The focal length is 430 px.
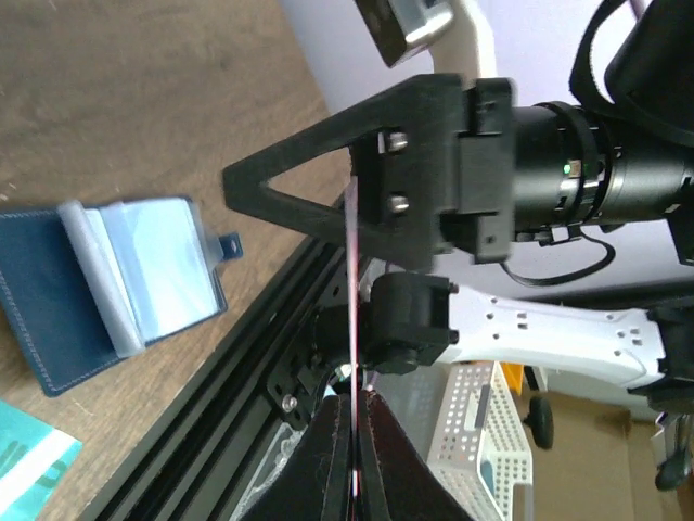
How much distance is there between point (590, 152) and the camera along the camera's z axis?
6.85 inches

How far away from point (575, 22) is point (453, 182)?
47.3 cm

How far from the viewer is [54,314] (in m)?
0.234

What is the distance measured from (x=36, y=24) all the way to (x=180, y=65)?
115 mm

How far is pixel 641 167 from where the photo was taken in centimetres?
17.8

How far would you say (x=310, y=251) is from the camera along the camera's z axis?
49.1cm

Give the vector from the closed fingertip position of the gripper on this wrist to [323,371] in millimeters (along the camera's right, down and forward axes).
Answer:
(-30, 78, 349)

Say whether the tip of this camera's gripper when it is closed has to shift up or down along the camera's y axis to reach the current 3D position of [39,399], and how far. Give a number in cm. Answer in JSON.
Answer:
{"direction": "down", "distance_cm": 4.4}

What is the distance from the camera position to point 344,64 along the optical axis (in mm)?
600

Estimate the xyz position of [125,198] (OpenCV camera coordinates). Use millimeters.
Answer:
(-166, -49, 310)

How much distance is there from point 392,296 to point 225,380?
16.0 cm

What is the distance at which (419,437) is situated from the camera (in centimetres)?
62.6

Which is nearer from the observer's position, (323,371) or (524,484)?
(323,371)

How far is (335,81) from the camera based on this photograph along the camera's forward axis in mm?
617

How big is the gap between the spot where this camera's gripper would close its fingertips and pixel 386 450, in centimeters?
3.0

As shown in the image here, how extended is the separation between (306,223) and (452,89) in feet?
0.224

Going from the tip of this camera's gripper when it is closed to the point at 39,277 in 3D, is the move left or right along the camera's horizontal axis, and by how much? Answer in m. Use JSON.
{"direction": "left", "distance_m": 0.173}

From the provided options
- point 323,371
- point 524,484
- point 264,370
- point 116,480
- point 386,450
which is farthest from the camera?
point 524,484

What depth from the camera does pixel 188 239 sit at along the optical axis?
334 mm

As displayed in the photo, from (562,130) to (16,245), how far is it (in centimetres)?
27.7

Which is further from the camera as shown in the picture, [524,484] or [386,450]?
[524,484]

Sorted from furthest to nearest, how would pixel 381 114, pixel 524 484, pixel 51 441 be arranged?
pixel 524 484, pixel 51 441, pixel 381 114

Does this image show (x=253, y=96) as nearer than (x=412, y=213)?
No

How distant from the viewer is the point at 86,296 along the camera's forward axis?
25.3 centimetres

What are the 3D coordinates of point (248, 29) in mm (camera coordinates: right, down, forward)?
(-114, -261, 470)

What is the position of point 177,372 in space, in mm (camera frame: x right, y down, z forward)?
(-132, 82, 320)

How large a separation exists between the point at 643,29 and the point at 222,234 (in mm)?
327
